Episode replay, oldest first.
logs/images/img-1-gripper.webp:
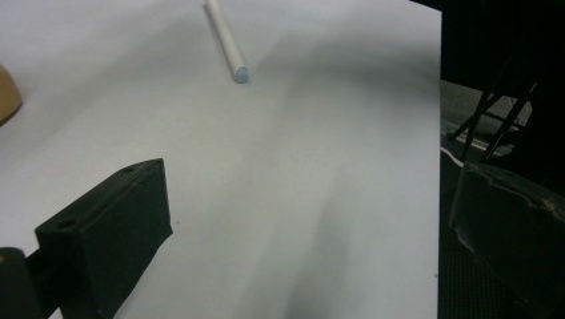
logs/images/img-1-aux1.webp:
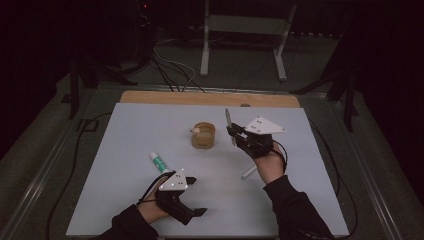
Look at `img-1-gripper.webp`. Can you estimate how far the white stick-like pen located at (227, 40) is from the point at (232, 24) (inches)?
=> Approx. 2.2 inches.
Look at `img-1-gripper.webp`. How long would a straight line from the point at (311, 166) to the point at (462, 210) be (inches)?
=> Approx. 4.9 inches.
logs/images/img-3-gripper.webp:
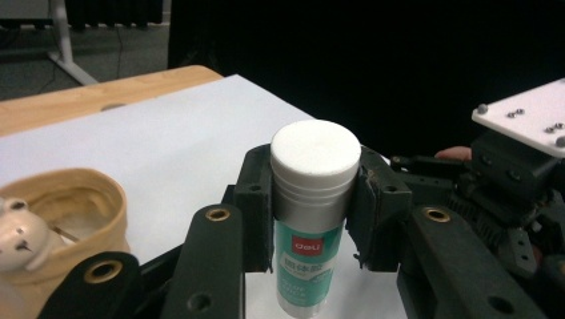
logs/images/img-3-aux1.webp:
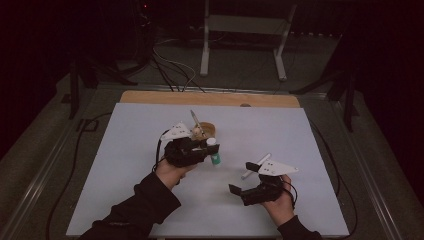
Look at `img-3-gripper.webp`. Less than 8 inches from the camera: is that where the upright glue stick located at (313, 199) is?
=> Yes.
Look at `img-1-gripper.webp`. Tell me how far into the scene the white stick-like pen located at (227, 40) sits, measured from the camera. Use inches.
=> Approx. 10.4 inches.
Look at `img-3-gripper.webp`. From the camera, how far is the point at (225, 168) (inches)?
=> Approx. 14.4 inches.
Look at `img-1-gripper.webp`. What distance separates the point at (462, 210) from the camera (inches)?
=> Approx. 3.2 inches.
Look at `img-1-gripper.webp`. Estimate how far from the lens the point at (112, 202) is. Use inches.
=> Approx. 2.6 inches.
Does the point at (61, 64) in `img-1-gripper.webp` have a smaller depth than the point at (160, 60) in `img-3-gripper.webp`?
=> Yes.
